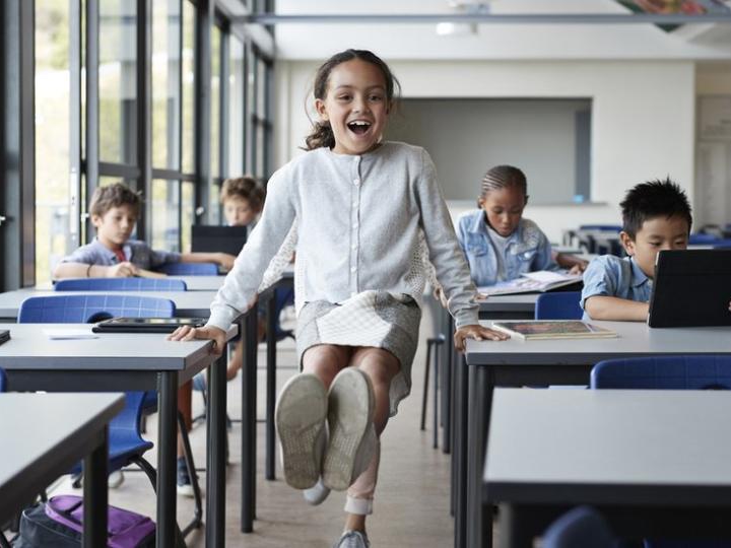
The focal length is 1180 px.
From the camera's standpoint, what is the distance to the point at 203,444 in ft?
15.1

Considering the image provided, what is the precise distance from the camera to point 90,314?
123 inches

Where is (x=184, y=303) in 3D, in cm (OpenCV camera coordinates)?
(-50, 8, 327)

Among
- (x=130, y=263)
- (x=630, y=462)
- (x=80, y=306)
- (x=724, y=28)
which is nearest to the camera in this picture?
(x=630, y=462)

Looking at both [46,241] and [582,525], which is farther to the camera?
[46,241]

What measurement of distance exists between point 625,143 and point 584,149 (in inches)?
21.3

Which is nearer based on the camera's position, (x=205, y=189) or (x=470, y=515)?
(x=470, y=515)

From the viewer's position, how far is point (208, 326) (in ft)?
8.36

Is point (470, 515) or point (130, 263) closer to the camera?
point (470, 515)

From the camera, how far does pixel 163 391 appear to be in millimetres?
2235

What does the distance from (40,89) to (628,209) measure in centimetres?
258

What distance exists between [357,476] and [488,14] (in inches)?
323

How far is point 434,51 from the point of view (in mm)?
12683

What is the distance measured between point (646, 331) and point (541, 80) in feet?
34.6

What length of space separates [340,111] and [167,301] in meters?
0.71

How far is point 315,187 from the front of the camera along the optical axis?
8.95 ft

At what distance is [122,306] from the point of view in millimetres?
3091

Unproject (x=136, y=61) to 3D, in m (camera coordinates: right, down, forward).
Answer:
(-1.18, -1.10, 6.09)

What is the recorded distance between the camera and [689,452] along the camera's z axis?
4.42ft

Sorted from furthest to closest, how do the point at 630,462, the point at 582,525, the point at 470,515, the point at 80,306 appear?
the point at 80,306
the point at 470,515
the point at 630,462
the point at 582,525

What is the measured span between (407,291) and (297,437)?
2.24 feet

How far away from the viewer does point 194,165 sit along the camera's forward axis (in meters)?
8.15

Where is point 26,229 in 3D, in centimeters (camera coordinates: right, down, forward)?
(-124, -16, 435)
